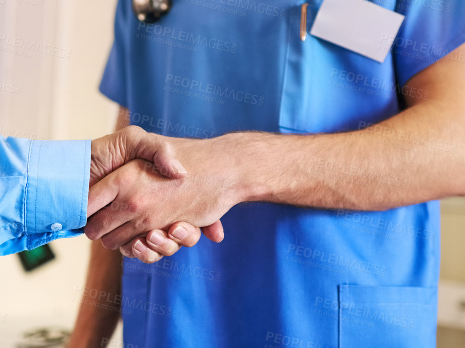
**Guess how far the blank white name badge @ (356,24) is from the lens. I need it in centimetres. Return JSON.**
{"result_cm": 73.2}

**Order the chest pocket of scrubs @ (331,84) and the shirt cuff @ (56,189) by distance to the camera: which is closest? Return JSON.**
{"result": "shirt cuff"}

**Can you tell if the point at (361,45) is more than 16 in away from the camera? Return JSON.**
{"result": true}

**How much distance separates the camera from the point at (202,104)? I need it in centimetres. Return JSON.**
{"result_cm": 81.1}

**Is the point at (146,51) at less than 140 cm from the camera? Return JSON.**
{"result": true}

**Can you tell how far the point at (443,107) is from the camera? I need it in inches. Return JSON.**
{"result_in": 27.0}

